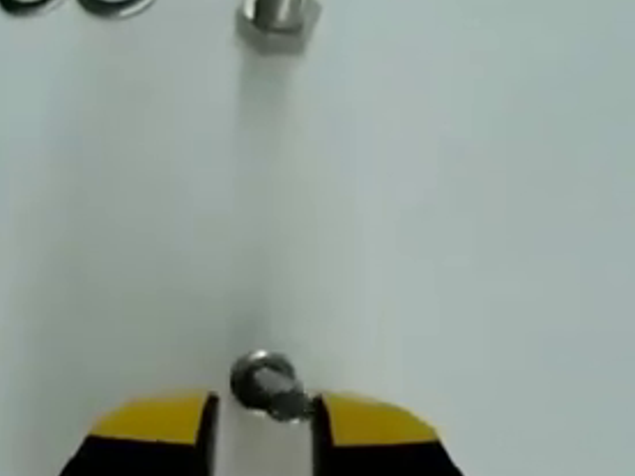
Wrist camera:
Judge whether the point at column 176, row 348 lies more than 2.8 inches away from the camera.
Yes.
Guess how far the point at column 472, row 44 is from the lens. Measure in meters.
0.199 meters.
